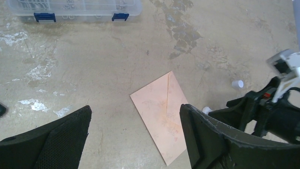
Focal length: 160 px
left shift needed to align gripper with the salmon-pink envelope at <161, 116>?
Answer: Nope.
